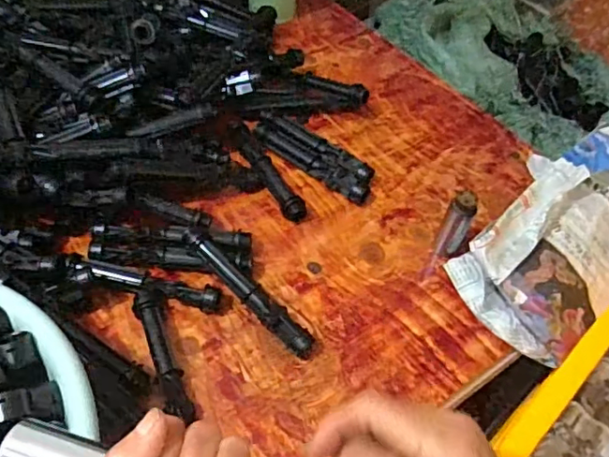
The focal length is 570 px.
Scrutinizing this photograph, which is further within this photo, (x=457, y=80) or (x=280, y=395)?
(x=457, y=80)

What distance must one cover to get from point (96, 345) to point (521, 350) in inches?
13.89

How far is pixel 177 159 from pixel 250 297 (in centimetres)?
17.0

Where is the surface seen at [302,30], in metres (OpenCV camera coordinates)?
(-0.003, -0.278, 0.796)

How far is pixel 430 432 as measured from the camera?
0.244 meters

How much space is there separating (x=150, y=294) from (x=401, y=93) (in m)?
0.410

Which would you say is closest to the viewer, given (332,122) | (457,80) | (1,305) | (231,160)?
(1,305)

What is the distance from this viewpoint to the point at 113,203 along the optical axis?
515mm

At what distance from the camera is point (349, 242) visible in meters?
0.558

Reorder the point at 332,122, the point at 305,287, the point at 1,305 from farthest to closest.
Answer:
the point at 332,122 → the point at 305,287 → the point at 1,305

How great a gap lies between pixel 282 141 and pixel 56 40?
10.77 inches

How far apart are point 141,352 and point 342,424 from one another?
9.96 inches

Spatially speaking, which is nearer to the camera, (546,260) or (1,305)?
(1,305)

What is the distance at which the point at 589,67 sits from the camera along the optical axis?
3.495 feet

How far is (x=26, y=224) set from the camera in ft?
1.619

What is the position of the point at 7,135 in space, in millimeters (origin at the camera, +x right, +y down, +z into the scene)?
(-278, -87, 525)

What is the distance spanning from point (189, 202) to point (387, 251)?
0.204 m

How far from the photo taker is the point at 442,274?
1.760 ft

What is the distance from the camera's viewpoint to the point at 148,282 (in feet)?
1.597

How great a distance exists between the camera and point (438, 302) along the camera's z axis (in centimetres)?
52.1

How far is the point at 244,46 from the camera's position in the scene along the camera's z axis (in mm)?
666

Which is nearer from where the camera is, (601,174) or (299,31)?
(601,174)

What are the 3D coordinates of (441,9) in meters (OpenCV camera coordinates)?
(0.206, -0.329, 0.860)
